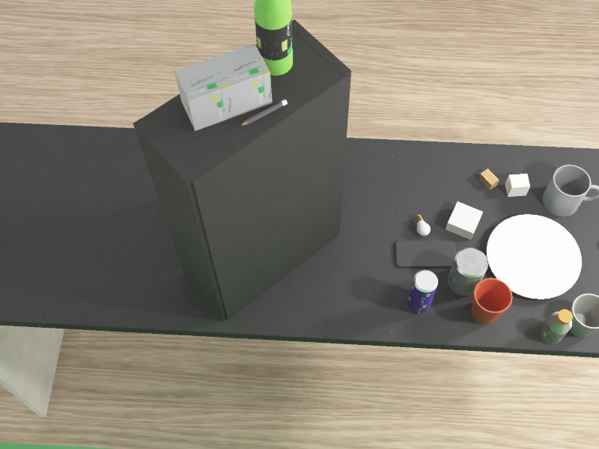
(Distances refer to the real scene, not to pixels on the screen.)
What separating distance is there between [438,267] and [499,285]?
0.538 ft

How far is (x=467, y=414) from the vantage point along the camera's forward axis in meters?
2.56

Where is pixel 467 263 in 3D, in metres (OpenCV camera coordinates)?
(0.371, 0.085, 1.743)

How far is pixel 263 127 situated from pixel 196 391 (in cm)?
150.9

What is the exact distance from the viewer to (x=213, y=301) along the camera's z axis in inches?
68.79

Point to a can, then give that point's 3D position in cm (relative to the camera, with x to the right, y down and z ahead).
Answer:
[422, 291], at (26.4, 14.4, 169.0)

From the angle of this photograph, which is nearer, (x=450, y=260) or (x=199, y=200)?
(x=199, y=200)

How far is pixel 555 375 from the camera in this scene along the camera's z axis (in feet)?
8.60

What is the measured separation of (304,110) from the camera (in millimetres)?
1344

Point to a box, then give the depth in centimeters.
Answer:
(224, 87), 125.0 centimeters

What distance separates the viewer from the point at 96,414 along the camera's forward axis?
2.58 metres

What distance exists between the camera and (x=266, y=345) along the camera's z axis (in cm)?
268.3

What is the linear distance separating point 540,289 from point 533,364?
0.91m

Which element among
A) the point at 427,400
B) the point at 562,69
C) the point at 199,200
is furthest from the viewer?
the point at 562,69

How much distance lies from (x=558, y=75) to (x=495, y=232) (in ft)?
5.19

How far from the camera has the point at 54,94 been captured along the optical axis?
319.0 centimetres

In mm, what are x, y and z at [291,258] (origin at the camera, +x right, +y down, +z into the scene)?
(-18, 78, 1800)

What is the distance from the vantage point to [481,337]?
1777 mm

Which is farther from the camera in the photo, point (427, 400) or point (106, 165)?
point (427, 400)
